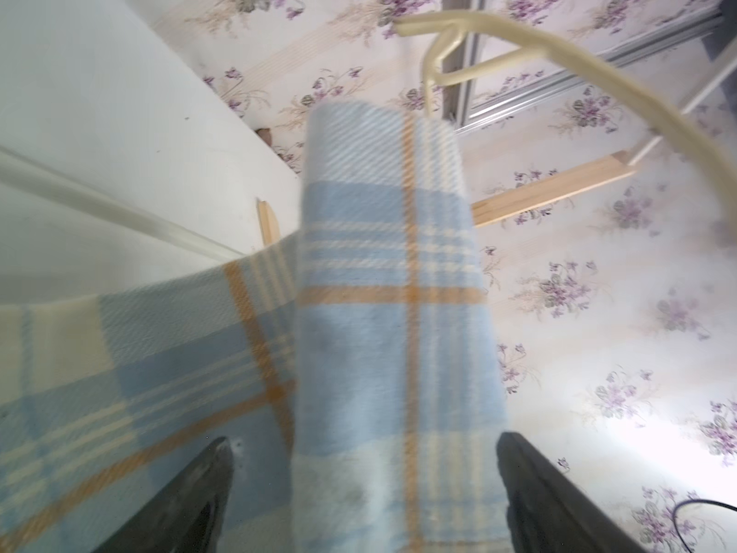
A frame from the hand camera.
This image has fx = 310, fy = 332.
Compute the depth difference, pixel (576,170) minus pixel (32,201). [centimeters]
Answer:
Approximately 19.6 cm
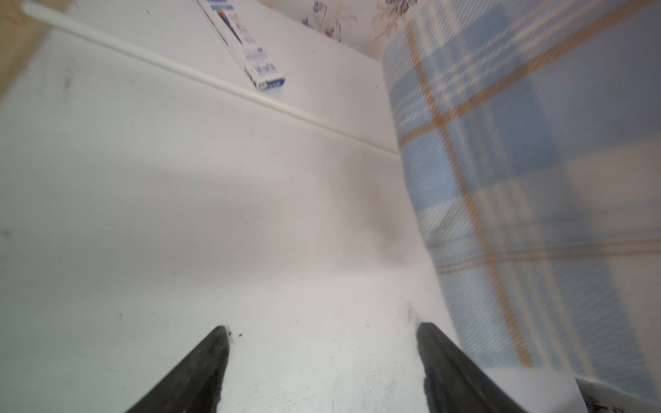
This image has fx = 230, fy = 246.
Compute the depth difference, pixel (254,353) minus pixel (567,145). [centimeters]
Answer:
Approximately 9.4 cm
